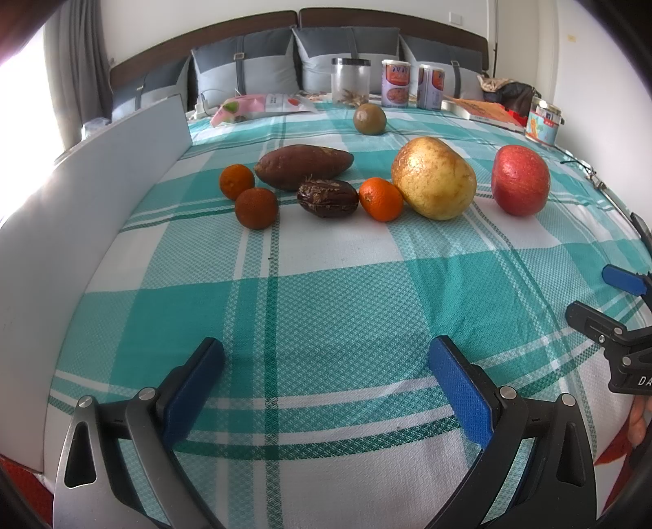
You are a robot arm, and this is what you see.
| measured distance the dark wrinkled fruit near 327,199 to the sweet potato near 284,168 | 5.2 centimetres |
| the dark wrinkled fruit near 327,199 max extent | 4.3 centimetres |
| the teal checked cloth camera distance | 9.0 centimetres |
